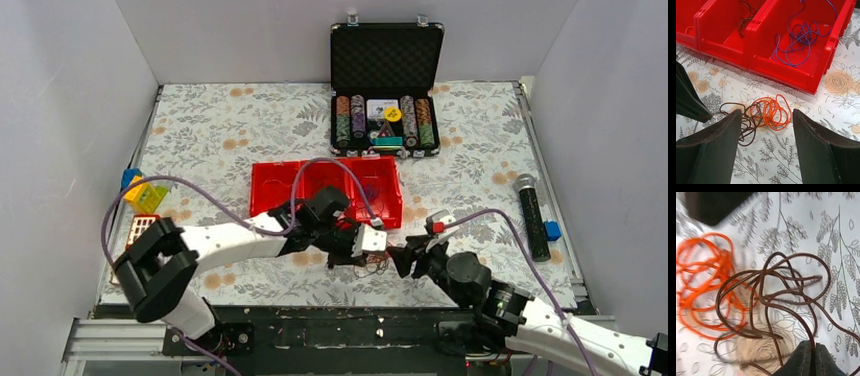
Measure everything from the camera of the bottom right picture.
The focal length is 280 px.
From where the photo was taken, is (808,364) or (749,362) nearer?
(808,364)

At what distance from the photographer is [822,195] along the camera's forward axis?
19.0cm

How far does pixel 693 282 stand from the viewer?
19.5cm

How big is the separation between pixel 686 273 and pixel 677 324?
0.113 ft

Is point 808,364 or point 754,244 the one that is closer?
point 808,364

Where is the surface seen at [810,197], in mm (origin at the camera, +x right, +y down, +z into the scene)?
(29, -58, 191)

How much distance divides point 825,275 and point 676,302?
100 mm

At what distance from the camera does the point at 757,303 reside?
188 mm

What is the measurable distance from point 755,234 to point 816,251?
1.65 inches

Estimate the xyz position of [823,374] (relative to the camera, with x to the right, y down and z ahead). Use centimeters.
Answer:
(1.9, 3.2, 9.2)

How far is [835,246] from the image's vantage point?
18.5 centimetres

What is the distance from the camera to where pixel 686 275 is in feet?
0.643

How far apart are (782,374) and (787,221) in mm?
121

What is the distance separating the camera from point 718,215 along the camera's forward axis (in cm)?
9.3

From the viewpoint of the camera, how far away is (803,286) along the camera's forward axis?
185 millimetres

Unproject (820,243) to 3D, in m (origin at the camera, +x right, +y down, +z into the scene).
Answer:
(0.035, -0.027, 0.187)

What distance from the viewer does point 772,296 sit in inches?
7.37

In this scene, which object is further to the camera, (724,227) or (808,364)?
(724,227)

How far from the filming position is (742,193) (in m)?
0.090
